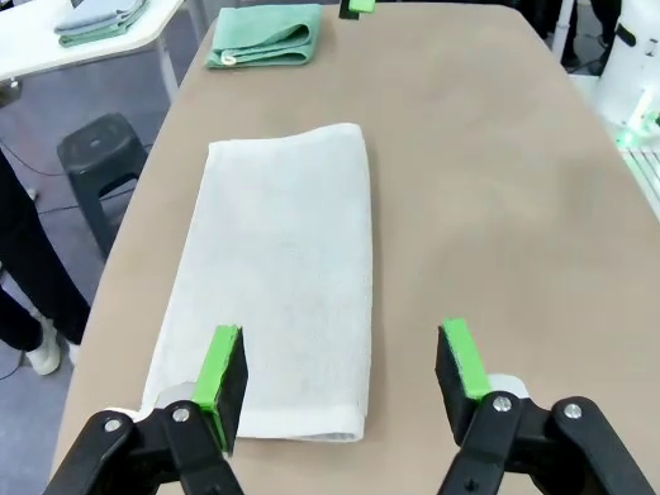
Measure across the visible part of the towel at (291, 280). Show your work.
Actual span ≈ 18.4 cm
Edge pixels: (176, 273), (371, 285)
Span in pixels = √((371 − 176)² + (285 − 273)²) = 195 px
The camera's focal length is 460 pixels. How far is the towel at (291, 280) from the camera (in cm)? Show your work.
Depth = focal length × actual span ÷ span in pixels = 460 × 18.4 ÷ 195 = 43.4 cm
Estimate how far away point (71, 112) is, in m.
2.29
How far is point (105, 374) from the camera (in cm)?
34.7
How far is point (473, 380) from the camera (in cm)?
11.2
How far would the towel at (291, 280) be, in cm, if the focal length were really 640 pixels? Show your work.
Depth = focal length × actual span ÷ span in pixels = 640 × 18.4 ÷ 195 = 60.4 cm
